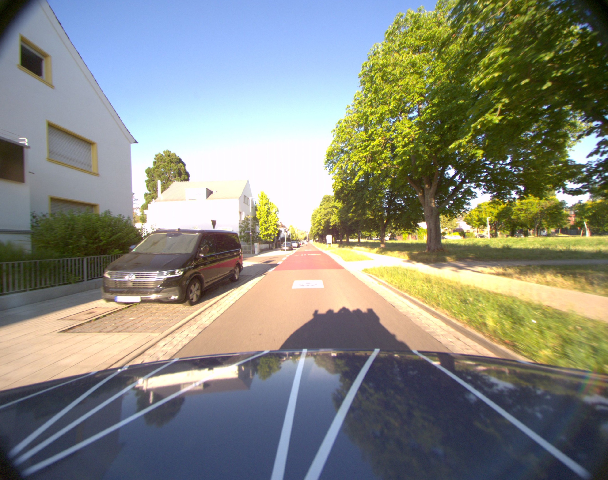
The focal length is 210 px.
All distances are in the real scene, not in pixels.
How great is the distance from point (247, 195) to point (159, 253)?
3073 cm

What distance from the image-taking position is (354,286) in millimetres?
8255

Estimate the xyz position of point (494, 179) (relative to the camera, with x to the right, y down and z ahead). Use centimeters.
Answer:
(1200, -395, 1352)

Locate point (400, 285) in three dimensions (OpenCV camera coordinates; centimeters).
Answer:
(319, 145, 718)

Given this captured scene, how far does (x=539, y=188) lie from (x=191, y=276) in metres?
17.2

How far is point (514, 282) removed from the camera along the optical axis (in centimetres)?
680

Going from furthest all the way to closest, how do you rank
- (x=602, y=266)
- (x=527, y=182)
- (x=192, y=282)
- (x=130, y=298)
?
(x=527, y=182) > (x=602, y=266) > (x=192, y=282) > (x=130, y=298)

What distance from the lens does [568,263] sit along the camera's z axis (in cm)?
1026

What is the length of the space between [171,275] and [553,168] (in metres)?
19.3

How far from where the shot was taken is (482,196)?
53.7ft

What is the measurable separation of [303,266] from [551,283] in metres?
10.0

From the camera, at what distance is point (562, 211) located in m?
36.2

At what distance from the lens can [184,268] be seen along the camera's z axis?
4945 mm

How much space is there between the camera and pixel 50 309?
17.8 feet

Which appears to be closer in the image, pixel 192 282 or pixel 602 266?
pixel 192 282

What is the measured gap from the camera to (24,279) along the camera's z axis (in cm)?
532

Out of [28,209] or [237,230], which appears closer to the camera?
[28,209]

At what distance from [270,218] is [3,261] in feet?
106

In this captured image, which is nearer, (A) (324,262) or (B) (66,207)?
(B) (66,207)

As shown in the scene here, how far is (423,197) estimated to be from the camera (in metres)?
14.7

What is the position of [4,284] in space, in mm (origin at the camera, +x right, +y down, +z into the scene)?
(-7040, 986, 5004)

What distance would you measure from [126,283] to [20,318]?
2.86 m

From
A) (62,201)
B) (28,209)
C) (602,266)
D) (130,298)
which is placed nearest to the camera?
(130,298)
